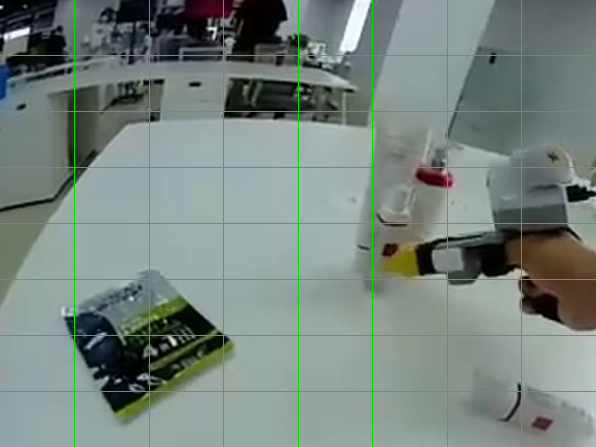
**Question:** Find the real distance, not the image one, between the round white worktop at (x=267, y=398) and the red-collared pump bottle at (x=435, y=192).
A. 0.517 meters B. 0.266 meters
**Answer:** B

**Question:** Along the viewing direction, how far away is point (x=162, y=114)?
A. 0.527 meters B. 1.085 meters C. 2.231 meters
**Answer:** C

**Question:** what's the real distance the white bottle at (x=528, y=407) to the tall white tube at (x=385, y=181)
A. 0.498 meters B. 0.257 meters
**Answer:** B

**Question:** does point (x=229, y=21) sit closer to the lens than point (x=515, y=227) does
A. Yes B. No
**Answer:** B

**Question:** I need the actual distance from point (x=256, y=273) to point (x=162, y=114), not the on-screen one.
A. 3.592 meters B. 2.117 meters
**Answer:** B

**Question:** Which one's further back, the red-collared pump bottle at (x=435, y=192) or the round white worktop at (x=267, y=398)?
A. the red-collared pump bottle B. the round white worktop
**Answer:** A

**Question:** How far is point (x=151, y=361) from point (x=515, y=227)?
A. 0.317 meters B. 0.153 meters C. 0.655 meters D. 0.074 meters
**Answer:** A

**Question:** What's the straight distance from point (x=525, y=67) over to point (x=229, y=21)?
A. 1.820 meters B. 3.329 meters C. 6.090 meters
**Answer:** B

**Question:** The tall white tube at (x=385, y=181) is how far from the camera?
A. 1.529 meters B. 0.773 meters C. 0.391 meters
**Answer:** C

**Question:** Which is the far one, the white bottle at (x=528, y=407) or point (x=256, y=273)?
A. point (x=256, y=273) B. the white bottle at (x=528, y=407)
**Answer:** A

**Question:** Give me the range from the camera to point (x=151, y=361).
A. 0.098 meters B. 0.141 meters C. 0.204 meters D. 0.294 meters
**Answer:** D

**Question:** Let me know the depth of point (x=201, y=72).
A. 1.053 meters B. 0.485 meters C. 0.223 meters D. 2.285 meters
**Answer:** D

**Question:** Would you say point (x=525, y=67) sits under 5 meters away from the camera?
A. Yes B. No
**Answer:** A

